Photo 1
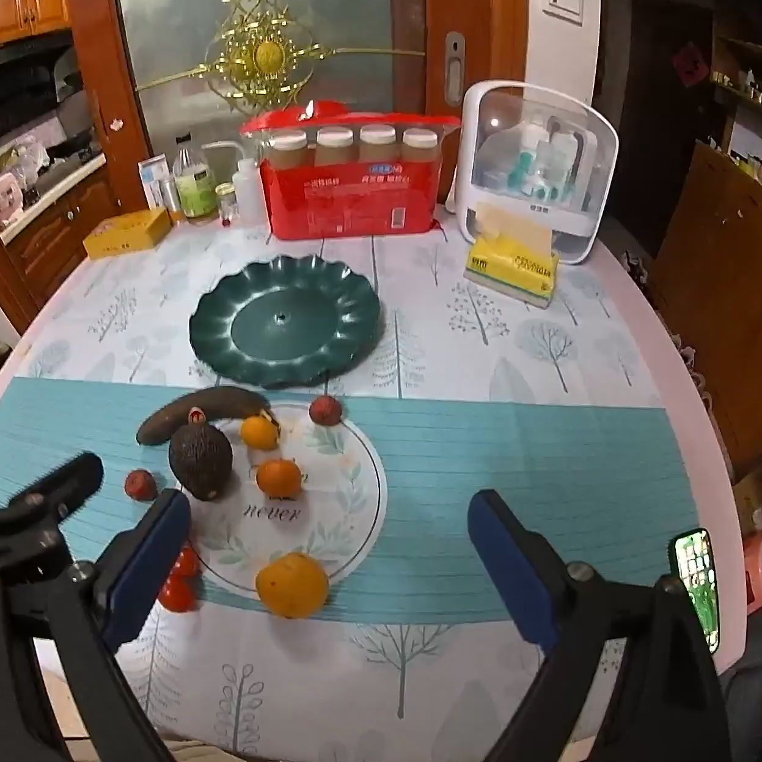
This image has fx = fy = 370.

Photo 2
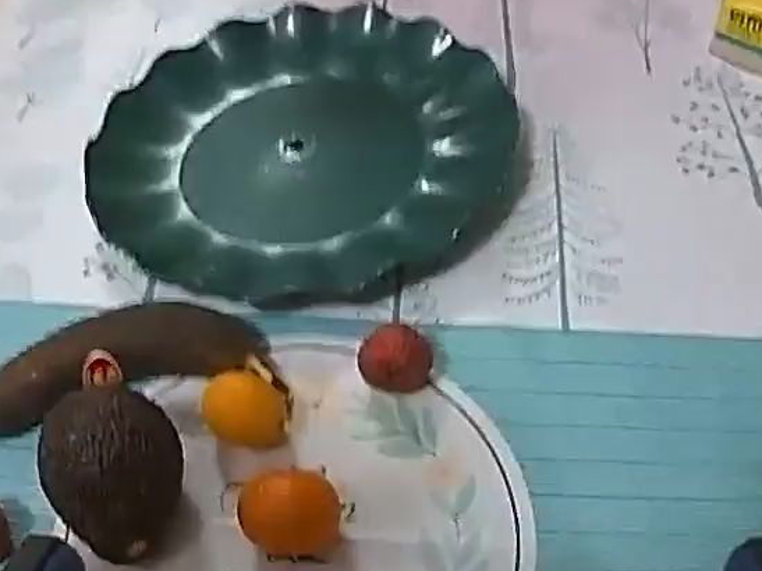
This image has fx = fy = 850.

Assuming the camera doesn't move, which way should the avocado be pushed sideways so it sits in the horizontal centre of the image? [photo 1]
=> Right
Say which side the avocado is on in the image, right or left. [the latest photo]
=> Left
